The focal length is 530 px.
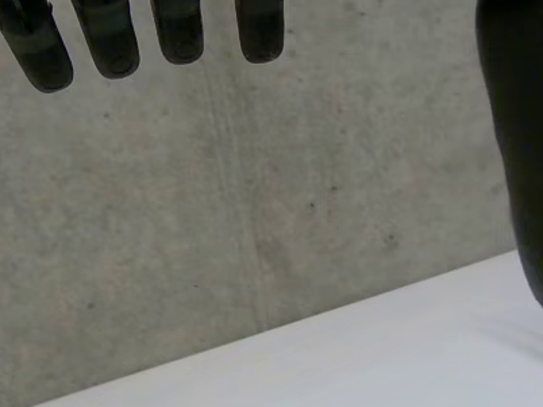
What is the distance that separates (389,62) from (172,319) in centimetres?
45.6

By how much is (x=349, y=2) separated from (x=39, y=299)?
1.785ft

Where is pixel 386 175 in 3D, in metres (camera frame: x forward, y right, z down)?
(0.759, 0.165, -0.040)

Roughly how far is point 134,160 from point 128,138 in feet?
0.086

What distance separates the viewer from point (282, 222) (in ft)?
2.339

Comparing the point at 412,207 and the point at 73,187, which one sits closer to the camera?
the point at 73,187

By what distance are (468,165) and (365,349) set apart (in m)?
0.351

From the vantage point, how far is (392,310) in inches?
27.99

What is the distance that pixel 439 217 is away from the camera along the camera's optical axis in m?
0.796

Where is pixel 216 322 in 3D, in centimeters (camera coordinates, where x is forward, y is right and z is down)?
(69.5, -7.2, 15.7)

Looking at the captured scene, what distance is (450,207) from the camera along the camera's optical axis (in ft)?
2.628

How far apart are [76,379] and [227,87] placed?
1.334 feet

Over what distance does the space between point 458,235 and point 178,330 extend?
1.452ft

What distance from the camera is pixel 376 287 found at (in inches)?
30.31

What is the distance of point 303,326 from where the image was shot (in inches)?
27.84

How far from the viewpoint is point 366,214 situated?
2.474 feet

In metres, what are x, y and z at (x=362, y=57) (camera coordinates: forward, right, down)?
(0.729, 0.124, -0.198)

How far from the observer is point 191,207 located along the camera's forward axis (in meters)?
0.671

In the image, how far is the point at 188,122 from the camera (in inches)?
25.98

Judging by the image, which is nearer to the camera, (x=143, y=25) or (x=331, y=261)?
(x=143, y=25)
